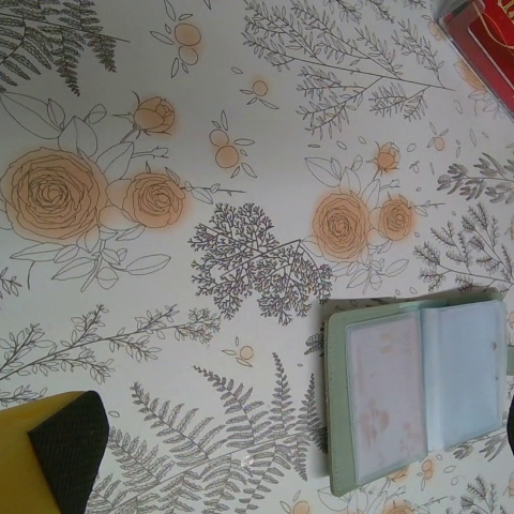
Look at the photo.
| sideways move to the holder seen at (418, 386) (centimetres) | right 7.4 |
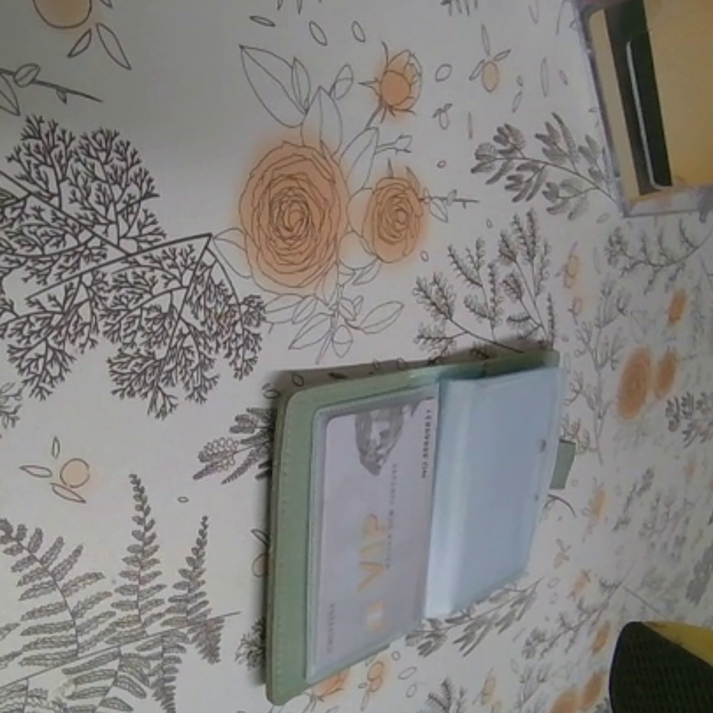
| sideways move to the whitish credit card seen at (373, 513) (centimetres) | right 3.3 |
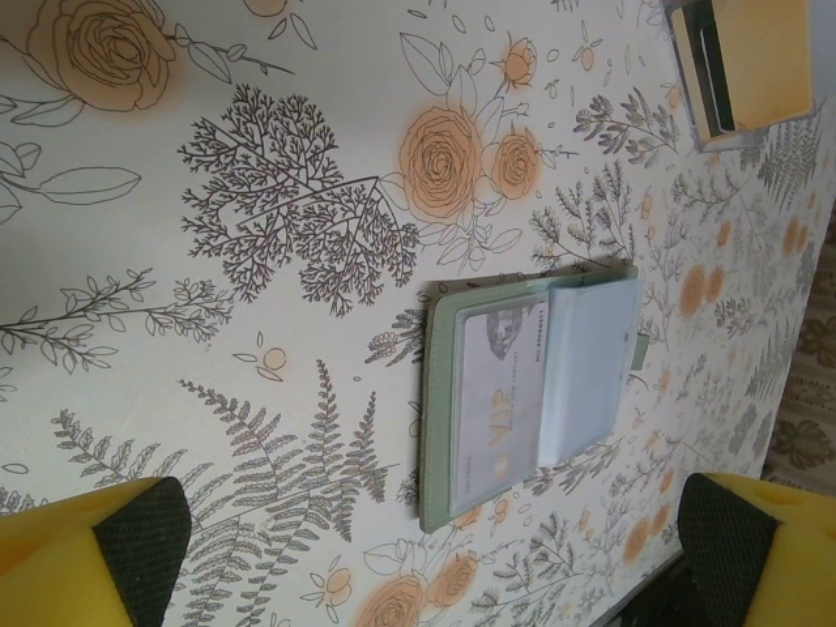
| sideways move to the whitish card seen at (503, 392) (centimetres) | right 3.4 |
